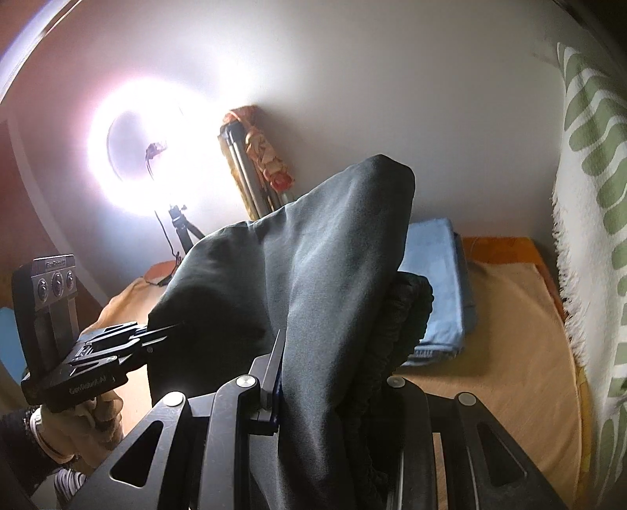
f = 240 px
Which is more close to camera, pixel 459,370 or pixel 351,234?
pixel 351,234
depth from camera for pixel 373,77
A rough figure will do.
about 29 cm
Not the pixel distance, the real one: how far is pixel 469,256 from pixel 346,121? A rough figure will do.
about 32 cm
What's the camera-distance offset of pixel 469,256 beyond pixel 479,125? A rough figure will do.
about 10 cm
